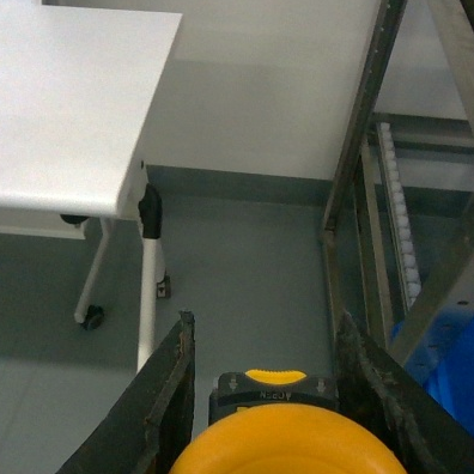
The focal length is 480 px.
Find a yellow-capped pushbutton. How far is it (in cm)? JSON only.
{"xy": [280, 451], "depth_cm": 6.6}
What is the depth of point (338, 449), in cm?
6.7
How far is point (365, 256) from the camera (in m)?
1.12
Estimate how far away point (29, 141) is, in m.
0.56
